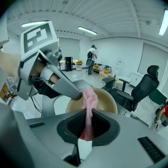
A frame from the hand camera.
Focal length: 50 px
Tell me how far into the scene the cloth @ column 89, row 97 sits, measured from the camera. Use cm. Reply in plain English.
About 11 centimetres from the camera.
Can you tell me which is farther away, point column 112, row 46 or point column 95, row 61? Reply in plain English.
Point column 95, row 61 sits farther back.
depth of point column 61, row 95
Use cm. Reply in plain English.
I'd estimate 42 centimetres.
